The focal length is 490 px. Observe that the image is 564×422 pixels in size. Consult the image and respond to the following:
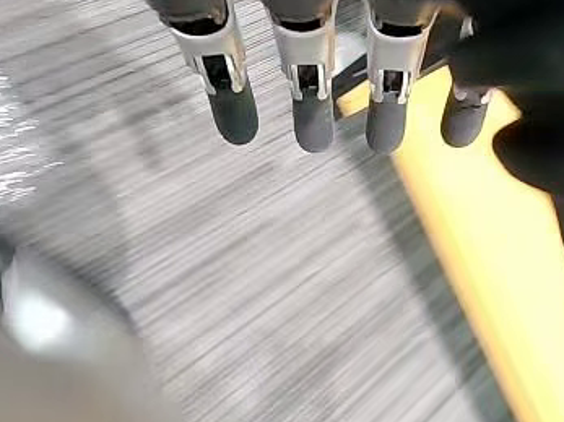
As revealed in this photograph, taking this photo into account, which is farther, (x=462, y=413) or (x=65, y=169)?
(x=462, y=413)

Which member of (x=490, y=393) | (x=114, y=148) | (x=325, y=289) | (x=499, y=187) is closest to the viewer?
(x=499, y=187)

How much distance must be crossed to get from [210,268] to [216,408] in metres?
0.163

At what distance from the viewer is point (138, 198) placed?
1.907 ft

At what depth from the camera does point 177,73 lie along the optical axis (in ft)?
1.995

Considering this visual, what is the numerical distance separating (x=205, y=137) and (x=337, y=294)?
26.1 cm

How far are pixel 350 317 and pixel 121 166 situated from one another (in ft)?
1.105

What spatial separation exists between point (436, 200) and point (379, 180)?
0.658 feet

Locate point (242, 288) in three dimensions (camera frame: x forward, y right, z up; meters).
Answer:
(0.611, -0.046, -0.094)

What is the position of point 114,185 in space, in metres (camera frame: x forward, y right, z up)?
(0.574, -0.179, 0.027)

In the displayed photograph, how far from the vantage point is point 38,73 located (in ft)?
1.848

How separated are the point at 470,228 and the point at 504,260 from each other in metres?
0.058

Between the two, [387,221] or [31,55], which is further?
[387,221]

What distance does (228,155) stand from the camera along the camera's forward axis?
61.9 cm

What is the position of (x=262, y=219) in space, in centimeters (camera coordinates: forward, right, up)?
(62.6, -2.3, -1.1)

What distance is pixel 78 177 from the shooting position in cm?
56.5

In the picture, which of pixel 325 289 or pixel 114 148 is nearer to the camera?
pixel 114 148

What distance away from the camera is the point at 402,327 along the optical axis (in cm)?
68.0

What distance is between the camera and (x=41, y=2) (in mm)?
571

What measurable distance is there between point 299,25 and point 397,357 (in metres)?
0.614

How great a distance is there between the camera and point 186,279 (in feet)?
1.933

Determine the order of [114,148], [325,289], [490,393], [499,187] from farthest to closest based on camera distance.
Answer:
1. [490,393]
2. [325,289]
3. [114,148]
4. [499,187]

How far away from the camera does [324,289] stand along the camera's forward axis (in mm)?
645
